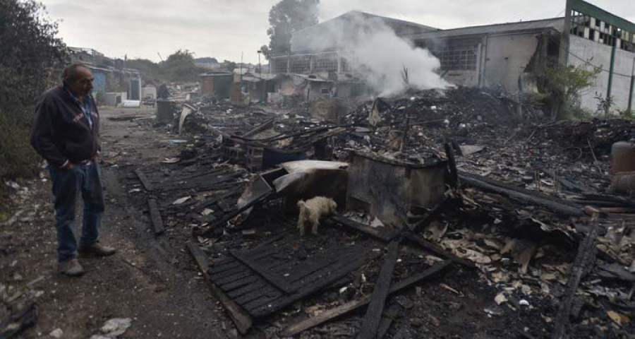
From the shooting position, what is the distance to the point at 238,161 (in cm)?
820

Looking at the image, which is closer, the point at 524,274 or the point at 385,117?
the point at 524,274

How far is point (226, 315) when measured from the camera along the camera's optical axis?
9.90 feet

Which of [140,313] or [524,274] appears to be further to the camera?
[524,274]

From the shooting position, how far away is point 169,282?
3490 millimetres

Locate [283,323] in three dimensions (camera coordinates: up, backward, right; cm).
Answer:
(-119, -293, -26)

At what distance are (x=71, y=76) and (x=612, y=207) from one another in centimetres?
699

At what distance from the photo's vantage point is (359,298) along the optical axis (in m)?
3.26

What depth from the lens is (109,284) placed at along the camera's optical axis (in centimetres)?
337

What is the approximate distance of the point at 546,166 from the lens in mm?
8883

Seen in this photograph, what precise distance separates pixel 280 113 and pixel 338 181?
53.9 feet

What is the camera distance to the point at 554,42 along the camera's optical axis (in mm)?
17562

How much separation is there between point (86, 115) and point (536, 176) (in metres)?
7.99

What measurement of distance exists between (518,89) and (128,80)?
30818 millimetres

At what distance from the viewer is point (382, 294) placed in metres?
3.22

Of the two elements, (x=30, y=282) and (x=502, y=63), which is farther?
(x=502, y=63)

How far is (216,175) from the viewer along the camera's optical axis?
296 inches

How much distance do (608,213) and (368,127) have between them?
7.72 metres

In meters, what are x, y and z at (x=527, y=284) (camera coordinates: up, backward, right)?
(-1.08, -3.55, 1.97)

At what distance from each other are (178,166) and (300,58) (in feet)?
88.5

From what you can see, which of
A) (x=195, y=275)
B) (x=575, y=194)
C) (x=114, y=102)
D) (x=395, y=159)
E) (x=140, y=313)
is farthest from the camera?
(x=114, y=102)

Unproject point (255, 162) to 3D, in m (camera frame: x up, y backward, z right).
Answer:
(0.15, -7.45, -1.23)

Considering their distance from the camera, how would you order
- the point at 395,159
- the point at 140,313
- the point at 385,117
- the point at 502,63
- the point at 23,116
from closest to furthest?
the point at 140,313 → the point at 395,159 → the point at 23,116 → the point at 385,117 → the point at 502,63
